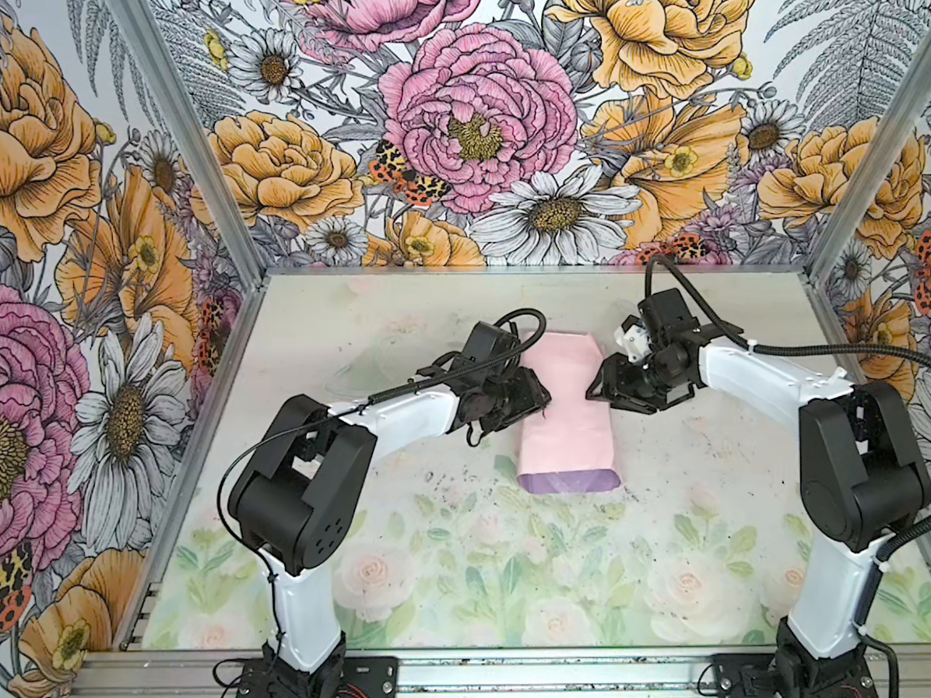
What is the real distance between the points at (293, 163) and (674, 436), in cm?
84.2
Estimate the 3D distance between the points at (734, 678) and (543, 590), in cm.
26.3
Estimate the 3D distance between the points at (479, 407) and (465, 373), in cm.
5.2
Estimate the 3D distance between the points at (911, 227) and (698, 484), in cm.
56.8
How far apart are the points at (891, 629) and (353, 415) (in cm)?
77.7
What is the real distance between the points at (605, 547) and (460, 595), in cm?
22.1
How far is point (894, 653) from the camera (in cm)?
67.4
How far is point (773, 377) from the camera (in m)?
0.605
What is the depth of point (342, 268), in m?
1.293
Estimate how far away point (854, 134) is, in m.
1.058
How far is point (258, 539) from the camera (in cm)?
52.0
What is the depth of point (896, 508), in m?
0.521
